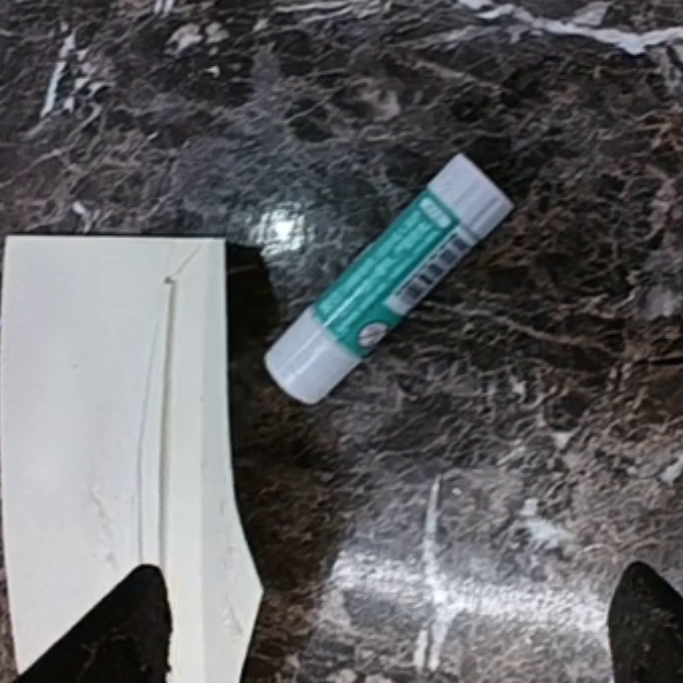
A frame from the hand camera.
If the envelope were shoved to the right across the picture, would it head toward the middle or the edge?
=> The middle
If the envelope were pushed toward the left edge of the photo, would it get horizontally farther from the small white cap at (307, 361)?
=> Yes
